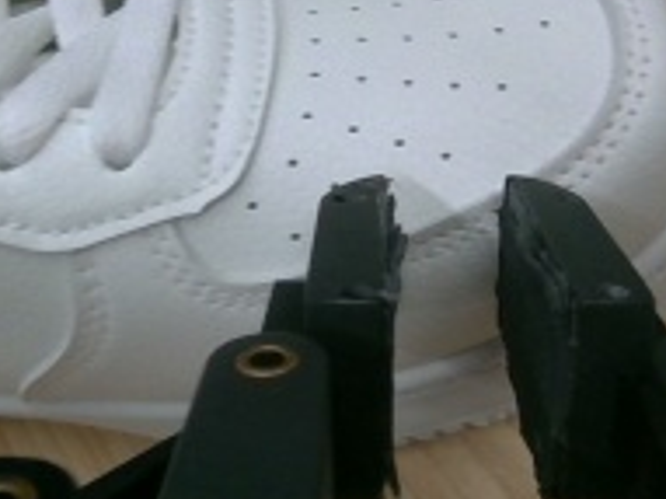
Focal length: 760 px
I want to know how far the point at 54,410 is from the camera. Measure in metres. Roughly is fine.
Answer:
0.12 m.
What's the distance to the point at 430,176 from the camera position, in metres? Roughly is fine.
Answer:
0.10 m.
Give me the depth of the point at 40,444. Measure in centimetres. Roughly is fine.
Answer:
17 cm.
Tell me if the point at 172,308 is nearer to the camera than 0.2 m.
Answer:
Yes.
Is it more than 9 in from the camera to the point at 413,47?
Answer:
No.
